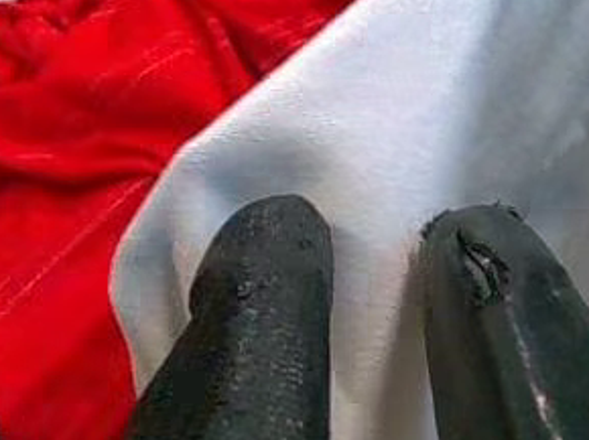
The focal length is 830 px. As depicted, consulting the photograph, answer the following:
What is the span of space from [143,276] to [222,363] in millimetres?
50

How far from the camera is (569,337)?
2.66 inches

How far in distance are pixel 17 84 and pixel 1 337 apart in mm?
150

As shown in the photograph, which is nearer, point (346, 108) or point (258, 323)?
point (258, 323)

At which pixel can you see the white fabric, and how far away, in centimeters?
(466, 55), 10.4 centimeters

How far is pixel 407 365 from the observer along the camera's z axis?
105 mm

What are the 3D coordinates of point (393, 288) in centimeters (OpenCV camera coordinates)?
(1.2, 0.9, 10.3)

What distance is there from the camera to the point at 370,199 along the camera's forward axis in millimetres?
102

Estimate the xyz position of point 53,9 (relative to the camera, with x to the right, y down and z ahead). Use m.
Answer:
(-0.134, -0.118, 0.454)

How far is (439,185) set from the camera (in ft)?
0.345

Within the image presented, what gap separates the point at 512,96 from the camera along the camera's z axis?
11.3 cm

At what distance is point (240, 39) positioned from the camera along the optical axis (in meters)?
0.400

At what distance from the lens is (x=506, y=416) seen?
0.062 metres

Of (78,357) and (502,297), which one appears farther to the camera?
(78,357)

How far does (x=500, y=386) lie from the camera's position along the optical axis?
6.5 centimetres

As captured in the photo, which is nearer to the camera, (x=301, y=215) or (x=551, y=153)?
(x=301, y=215)

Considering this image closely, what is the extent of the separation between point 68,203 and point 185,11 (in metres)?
0.117
